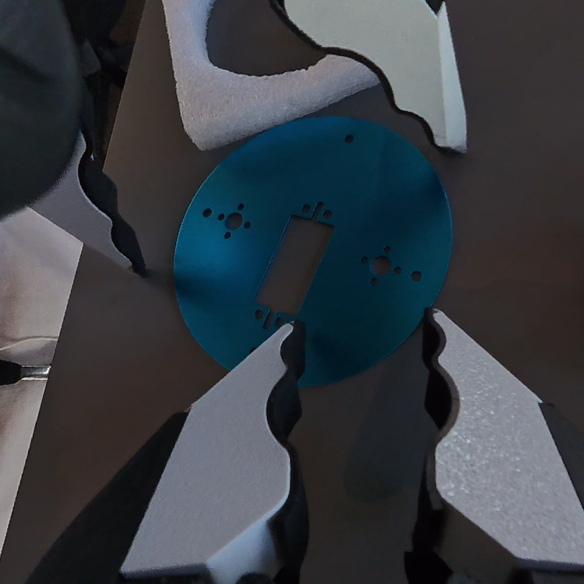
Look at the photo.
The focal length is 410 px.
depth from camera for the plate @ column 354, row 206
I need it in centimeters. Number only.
17.5

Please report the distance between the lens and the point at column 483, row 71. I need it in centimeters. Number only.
17.6

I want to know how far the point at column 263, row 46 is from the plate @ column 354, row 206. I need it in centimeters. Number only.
10.4

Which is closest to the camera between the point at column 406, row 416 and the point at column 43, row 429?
point at column 406, row 416

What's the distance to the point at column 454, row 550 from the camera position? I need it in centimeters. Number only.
6.0

